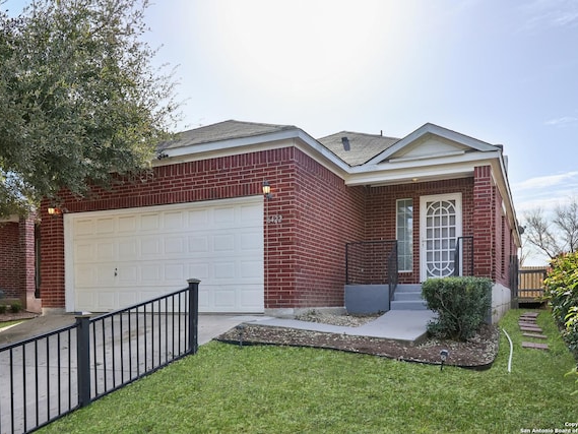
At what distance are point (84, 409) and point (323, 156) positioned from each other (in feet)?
20.2

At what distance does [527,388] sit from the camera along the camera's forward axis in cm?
445

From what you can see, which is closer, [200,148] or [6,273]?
[200,148]

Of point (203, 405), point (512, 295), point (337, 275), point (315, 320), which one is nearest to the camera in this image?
point (203, 405)

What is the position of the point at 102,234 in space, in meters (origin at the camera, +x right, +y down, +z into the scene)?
(-3.89, 0.36, 10.14)

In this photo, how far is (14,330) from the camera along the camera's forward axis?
28.4ft

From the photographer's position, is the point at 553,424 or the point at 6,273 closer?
the point at 553,424

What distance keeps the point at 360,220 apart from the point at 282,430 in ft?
27.0

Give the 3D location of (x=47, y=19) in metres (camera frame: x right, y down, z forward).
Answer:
(-3.46, -2.82, 6.97)

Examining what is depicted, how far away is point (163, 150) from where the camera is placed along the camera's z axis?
30.7 ft

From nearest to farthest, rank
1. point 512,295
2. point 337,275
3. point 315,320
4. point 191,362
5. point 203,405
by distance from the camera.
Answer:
point 203,405 < point 191,362 < point 315,320 < point 337,275 < point 512,295

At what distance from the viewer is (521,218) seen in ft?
107

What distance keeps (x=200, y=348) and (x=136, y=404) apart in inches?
67.6

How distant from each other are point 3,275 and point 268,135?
13496 millimetres

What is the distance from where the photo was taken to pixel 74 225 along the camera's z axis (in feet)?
34.3

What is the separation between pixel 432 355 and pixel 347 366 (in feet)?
3.65

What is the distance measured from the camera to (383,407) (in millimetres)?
4078

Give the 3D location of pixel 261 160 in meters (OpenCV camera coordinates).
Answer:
(-0.49, -1.01, 8.73)

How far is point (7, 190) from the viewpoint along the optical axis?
29.7ft

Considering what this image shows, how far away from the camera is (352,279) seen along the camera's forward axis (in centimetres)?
1094

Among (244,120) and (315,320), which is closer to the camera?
(315,320)

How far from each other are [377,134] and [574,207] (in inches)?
835

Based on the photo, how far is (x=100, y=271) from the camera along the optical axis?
10.1 m
